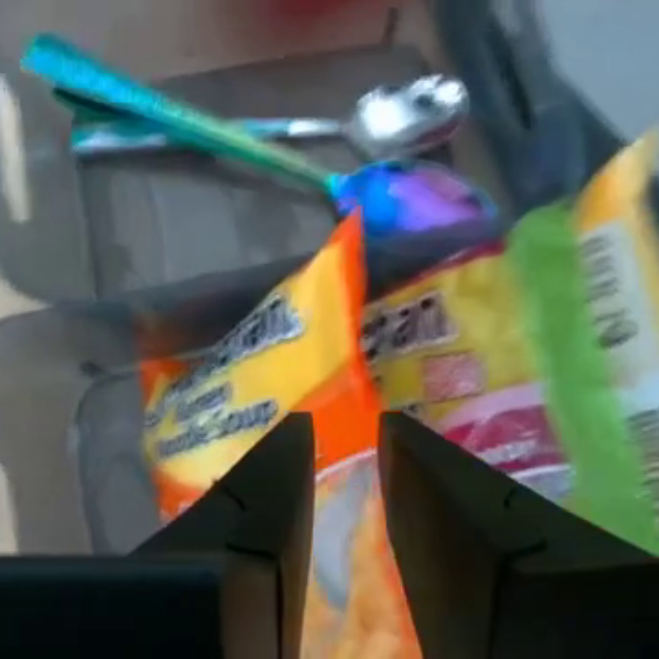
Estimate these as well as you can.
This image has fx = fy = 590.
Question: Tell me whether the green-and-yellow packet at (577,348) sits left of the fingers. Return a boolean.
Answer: false

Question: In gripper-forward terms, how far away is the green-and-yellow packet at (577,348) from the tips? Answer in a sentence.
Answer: The green-and-yellow packet at (577,348) lies ahead of the gripper tips, along the gripper axis, by 0.027 meters.

